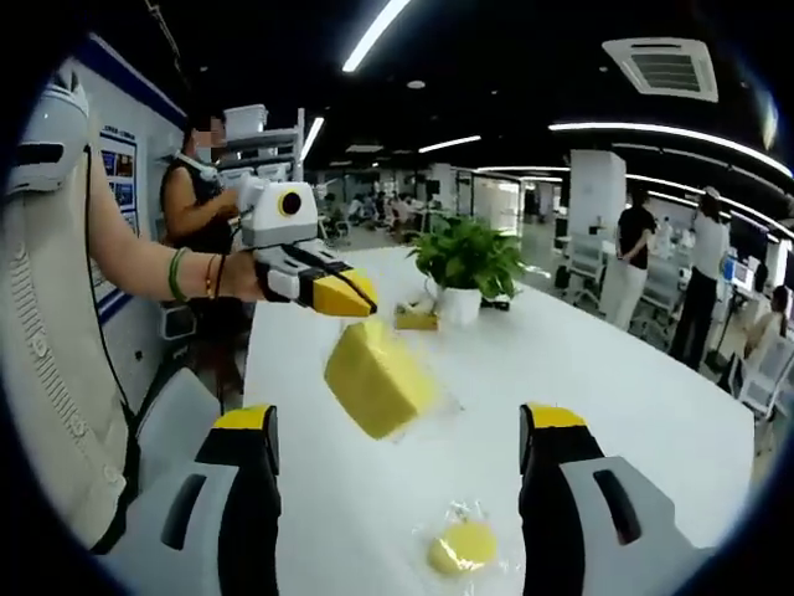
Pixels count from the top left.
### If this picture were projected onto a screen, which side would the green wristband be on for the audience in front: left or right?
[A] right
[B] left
B

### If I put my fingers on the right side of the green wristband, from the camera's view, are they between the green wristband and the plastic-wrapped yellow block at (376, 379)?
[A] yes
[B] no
A

